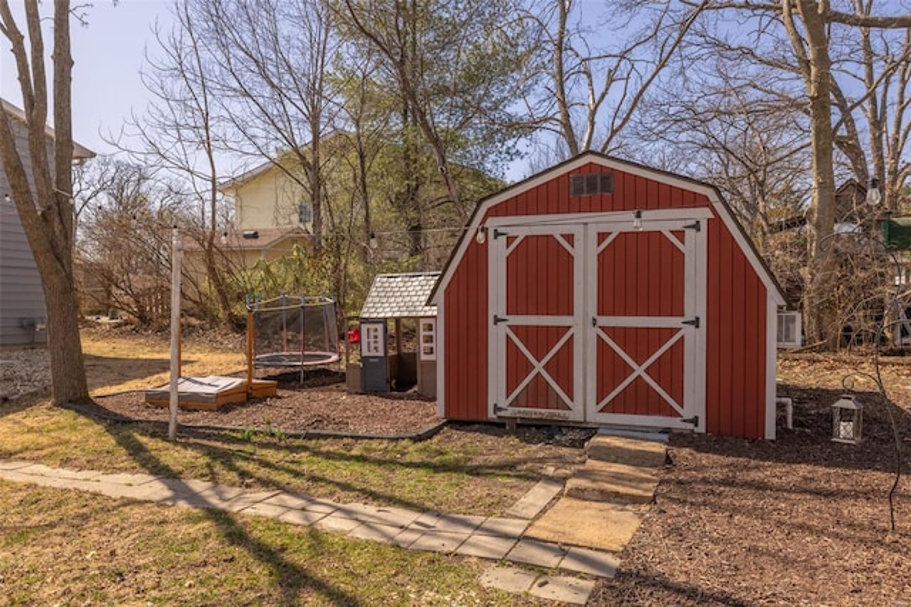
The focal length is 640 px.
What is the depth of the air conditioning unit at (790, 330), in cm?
648.8
